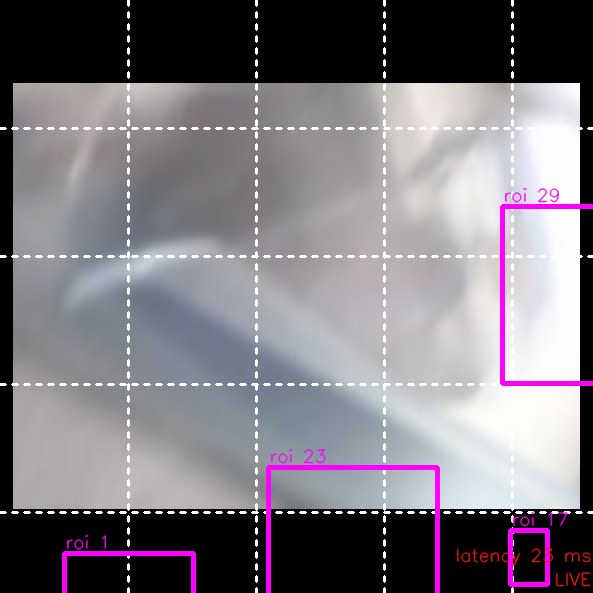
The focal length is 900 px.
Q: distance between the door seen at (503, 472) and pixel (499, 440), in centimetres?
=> About 2.7 centimeters
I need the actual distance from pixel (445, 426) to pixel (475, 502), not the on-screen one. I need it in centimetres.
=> About 1.7 centimeters
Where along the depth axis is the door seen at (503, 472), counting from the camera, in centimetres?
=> About 12.2 centimeters
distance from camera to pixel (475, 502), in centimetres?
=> About 11.3 centimeters
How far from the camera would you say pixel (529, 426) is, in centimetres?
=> About 16.2 centimeters
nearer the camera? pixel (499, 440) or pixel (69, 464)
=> Pixel (499, 440)
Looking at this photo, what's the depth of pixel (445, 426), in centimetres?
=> About 12.9 centimeters
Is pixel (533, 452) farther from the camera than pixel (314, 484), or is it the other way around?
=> Pixel (533, 452)
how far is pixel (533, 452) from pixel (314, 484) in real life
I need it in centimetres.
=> About 5.4 centimeters
